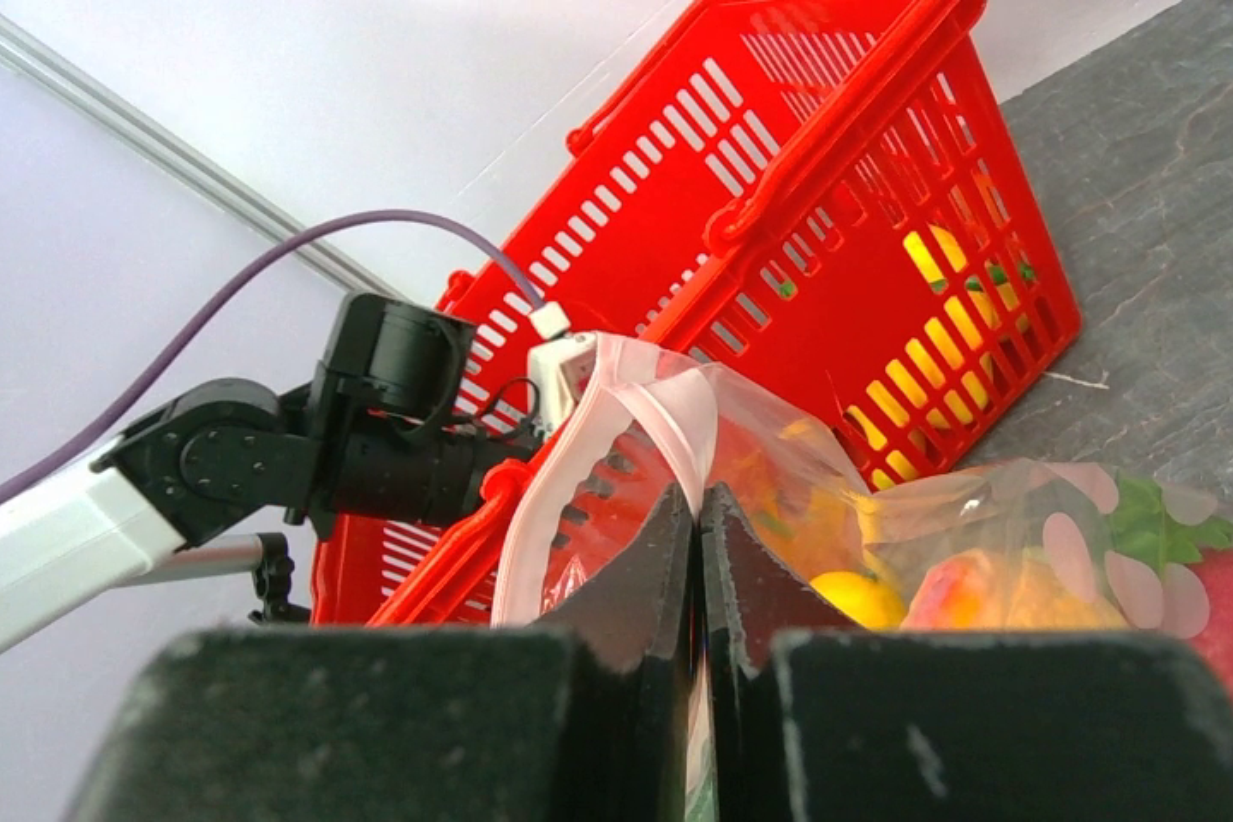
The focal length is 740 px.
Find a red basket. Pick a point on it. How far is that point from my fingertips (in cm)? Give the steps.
Where the fingertips would meet: at (697, 497), depth ~ 15.0 cm
Red basket: at (797, 149), depth ~ 29.3 cm
Ahead = object depth - fingertip depth = 29.3 - 15.0 = 14.3 cm
Right of the fingertips ~ 3.8 cm
Down from the fingertips ~ -12.1 cm
Distance = sqrt(ahead**2 + right**2 + down**2) = sqrt(14.3**2 + 3.8**2 + (-12.1)**2) = 19.1 cm
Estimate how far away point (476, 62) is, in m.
0.732
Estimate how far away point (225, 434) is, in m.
0.335
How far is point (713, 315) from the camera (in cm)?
31.2
